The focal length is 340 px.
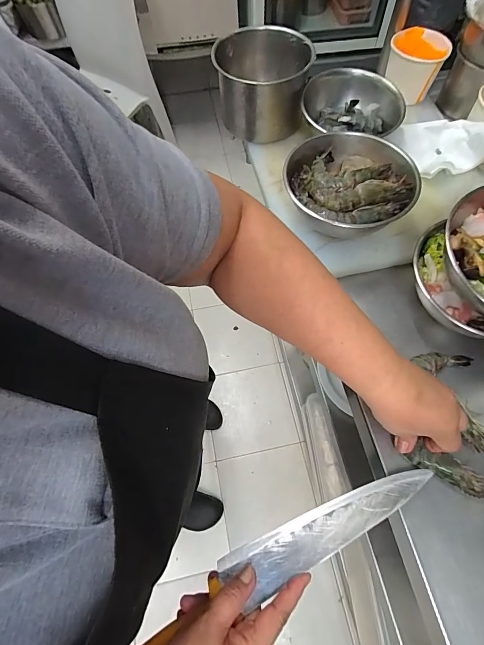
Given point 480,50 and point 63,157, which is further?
point 480,50

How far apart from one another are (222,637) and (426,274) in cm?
42.7

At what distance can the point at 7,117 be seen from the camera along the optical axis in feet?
0.415

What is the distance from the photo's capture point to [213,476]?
1.182 m

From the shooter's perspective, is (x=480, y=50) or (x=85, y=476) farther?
(x=480, y=50)

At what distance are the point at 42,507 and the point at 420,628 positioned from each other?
70.6 cm

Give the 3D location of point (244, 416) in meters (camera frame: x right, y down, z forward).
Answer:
(0.011, 0.354, 1.275)

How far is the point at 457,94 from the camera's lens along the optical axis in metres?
0.611

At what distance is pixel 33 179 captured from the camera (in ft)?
0.448

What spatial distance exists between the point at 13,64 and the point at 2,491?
17.3 centimetres

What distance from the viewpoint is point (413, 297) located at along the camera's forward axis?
0.472 meters

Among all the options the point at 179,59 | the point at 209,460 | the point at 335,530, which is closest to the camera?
the point at 335,530

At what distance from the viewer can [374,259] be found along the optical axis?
0.468 metres

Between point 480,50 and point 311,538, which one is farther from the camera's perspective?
point 480,50

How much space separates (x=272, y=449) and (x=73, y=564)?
109.2 centimetres

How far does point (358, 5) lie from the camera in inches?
56.66

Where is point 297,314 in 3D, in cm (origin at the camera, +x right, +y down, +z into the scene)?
(4.9, -0.7, 29.4)

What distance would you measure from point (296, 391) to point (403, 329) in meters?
0.853

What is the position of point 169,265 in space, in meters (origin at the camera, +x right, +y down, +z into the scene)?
(-0.051, -0.040, 0.242)

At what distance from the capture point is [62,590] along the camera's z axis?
18.1 centimetres

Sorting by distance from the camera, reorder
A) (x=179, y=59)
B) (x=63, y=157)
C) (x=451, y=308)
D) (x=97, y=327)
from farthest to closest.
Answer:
1. (x=179, y=59)
2. (x=451, y=308)
3. (x=97, y=327)
4. (x=63, y=157)

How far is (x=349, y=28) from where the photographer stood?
1.475 meters

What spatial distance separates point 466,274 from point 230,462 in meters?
1.055
